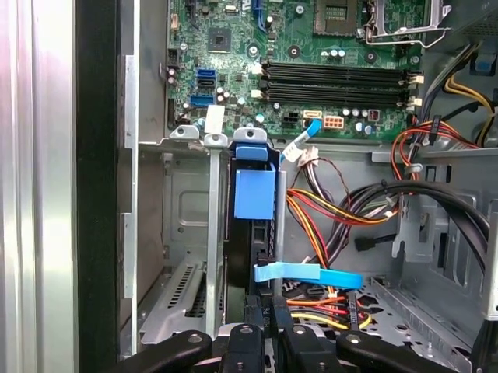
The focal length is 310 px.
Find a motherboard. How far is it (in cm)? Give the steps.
Pixel: (284, 62)
Edges: (167, 70), (419, 70)
Span in pixels = 419 - 167 = 252 px
Real span: about 24.3 cm
Depth = focal length * real span / span in pixels = 310 * 24.3 / 252 = 29.9 cm
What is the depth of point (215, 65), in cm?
29.5
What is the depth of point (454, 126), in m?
0.32
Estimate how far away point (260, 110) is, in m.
0.30
